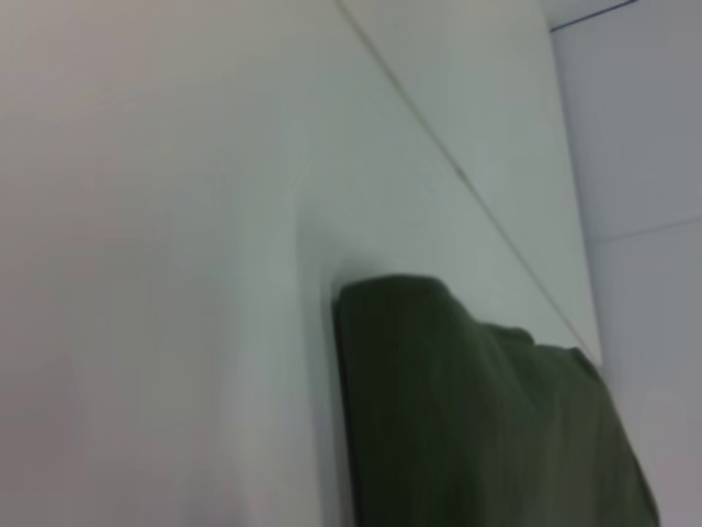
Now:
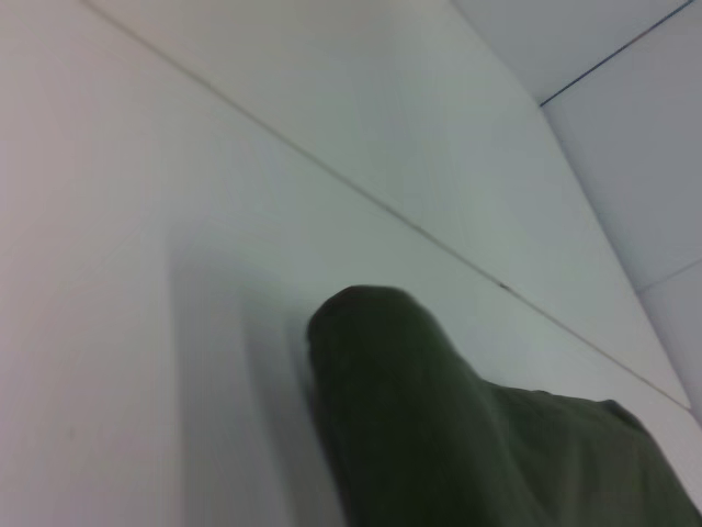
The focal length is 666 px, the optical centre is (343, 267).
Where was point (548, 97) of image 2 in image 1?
[561, 24]
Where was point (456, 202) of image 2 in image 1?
[436, 69]
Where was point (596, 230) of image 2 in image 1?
[564, 172]
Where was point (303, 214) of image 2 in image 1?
out of view
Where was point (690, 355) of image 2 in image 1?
[614, 317]
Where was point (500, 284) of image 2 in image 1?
[455, 172]
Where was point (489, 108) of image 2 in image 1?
[500, 2]
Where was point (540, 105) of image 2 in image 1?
[551, 30]
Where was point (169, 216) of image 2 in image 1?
out of view
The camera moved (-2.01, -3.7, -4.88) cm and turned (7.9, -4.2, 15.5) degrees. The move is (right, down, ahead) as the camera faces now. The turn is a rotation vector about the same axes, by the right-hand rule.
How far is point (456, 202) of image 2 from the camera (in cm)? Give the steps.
Match in image 1: (436, 69)
Lens distortion: small
Corrected for the turn = (436, 69) rotated by (-7.9, 4.2, -15.5) degrees = (439, 140)
Disparity in y = 140 − 202 = -62 px
Pixels from centre = 140 − 267 = -127 px
Depth = (focal length × move down − pixels from centre × move ahead) / disparity = (666 × (-3.7) − (-127) × (-4.88)) / (-62) = (-2464.2 − 619.76) / (-62) = -3083.96 / (-62) = 49.7 cm
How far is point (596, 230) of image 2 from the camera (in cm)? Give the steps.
Match in image 1: (564, 172)
Lens distortion: small
Corrected for the turn = (564, 172) rotated by (-7.9, 4.2, -15.5) degrees = (593, 200)
Disparity in y = 200 − 230 = -30 px
Pixels from centre = 200 − 267 = -67 px
Depth = (focal length × move down − pixels from centre × move ahead) / disparity = (666 × (-3.7) − (-67) × (-4.88)) / (-30) = (-2464.2 − 326.96) / (-30) = -2791.16 / (-30) = 93.0 cm
